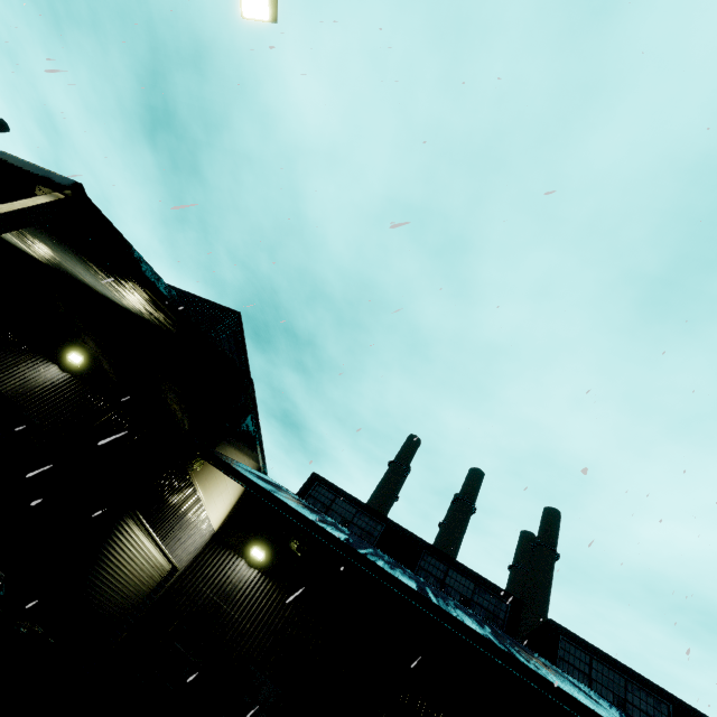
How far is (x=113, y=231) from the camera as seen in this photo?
5.69 meters

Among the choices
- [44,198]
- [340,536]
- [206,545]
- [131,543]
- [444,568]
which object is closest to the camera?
[44,198]

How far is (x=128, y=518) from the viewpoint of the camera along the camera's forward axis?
30.1 feet

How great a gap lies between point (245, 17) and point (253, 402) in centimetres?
926

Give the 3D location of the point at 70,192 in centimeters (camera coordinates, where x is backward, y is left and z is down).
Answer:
(-503, 405, -233)

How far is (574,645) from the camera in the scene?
14.4 meters

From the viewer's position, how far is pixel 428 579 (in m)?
15.6

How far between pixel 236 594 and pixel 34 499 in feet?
22.9

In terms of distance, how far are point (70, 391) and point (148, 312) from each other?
3.23 meters

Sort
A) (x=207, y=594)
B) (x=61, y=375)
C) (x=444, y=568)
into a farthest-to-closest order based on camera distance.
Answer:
(x=444, y=568)
(x=207, y=594)
(x=61, y=375)

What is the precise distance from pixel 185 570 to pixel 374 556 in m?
7.36

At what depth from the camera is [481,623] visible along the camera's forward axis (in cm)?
949

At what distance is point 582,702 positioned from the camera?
19.9 ft

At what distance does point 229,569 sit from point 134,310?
30.1 ft

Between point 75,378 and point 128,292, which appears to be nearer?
point 128,292

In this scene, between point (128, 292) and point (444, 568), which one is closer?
point (128, 292)

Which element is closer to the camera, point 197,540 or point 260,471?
point 197,540

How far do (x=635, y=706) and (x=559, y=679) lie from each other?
9798 mm

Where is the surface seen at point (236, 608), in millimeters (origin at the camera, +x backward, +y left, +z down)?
(-11625, 3942, 8119)

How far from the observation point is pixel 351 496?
17.9 metres

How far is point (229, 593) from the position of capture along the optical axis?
39.1ft

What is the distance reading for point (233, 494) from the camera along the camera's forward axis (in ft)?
43.3

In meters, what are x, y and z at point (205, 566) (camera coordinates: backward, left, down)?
(-12.42, 5.30, 7.20)
